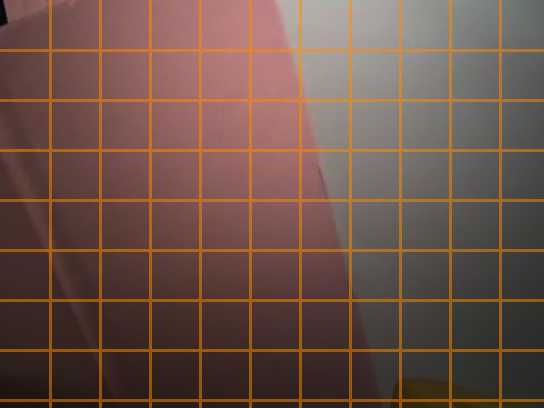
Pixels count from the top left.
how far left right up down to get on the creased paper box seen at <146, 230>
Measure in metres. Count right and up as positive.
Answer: [-0.006, +0.024]
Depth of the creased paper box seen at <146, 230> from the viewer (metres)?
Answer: 0.093
